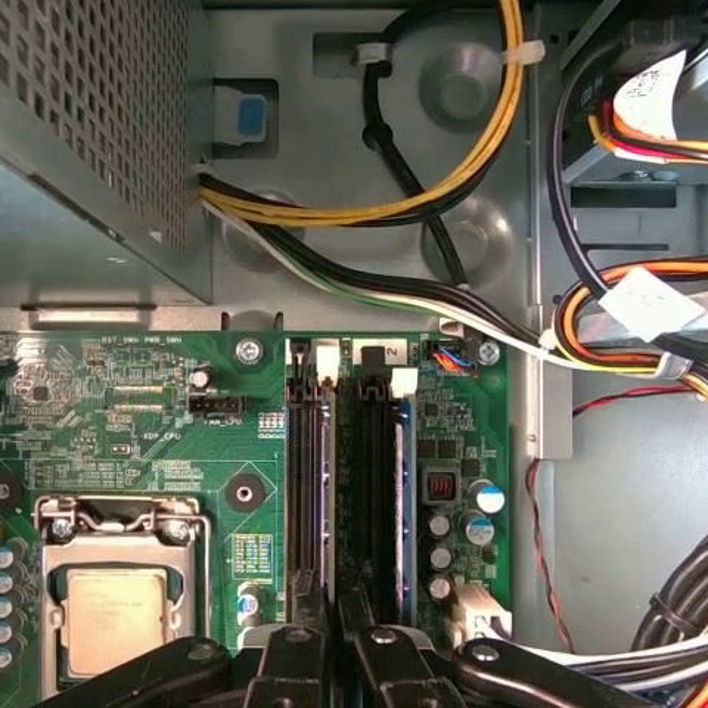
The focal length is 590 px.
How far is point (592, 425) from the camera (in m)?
0.190
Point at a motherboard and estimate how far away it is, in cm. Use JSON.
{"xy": [120, 400], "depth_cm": 18.0}
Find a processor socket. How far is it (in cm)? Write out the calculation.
Pixel: (120, 611)
Opposite edges: (42, 598), (210, 591)
Size in the image = √((210 − 42)² + (598 − 591)²) = 168 px
Real size ≈ 5.0 cm
Depth = focal length × real size / size in the image = 590 × 5.0 / 168 = 17.6 cm
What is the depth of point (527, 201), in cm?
18.8
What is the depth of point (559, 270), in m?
0.181
